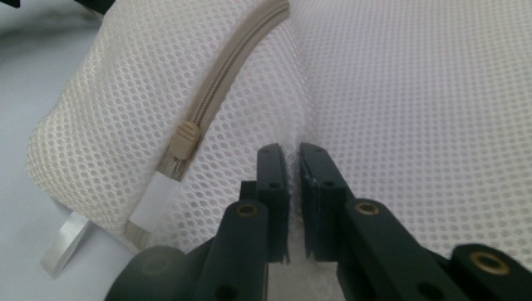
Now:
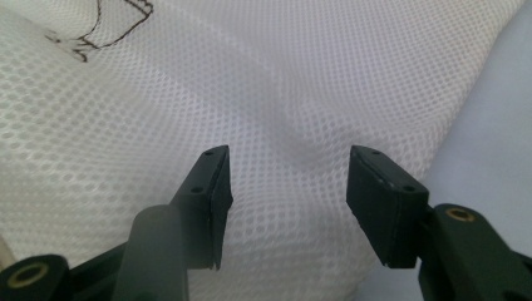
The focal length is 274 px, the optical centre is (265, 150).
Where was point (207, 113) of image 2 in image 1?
hidden
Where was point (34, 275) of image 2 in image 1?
on the gripper
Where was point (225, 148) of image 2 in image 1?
on the gripper
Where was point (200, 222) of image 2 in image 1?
on the gripper
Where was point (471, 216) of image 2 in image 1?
on the gripper
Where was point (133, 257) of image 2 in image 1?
on the gripper
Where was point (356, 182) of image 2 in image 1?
on the gripper
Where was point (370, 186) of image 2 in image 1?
on the gripper
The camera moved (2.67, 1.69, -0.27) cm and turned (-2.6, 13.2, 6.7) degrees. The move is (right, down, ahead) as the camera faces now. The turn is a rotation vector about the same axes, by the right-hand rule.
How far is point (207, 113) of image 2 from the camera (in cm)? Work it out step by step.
In image 1: hidden, so can't triangulate
Estimated depth ≈ 16.3 cm
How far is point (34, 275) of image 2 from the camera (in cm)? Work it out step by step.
In image 1: it moves with the camera, so can't triangulate
Estimated depth ≈ 5.2 cm
